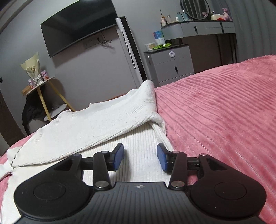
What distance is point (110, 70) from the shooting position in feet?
5.02

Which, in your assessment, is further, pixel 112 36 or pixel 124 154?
pixel 112 36

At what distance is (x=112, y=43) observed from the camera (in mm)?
1357

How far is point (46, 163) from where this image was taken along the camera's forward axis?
0.559 feet

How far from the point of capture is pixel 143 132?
0.19 meters

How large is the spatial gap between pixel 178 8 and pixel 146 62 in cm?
85.4

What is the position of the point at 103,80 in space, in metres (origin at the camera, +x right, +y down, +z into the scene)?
(-0.480, -0.459, 1.574)

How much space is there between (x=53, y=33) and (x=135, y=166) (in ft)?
5.76

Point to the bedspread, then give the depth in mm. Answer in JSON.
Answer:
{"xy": [224, 112], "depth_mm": 162}

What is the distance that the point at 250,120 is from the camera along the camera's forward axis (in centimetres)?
12.9

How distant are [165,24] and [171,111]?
55.28 inches

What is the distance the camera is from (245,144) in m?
0.10

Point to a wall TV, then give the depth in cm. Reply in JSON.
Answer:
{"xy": [77, 27], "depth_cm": 109.7}

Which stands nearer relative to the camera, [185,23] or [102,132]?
[102,132]

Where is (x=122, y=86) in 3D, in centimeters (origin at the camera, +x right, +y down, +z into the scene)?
(-23.6, -39.0, 164.6)

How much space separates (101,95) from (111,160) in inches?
66.16

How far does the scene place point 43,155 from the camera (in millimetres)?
192

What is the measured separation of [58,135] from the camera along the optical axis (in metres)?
0.26

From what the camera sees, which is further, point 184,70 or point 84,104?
point 84,104
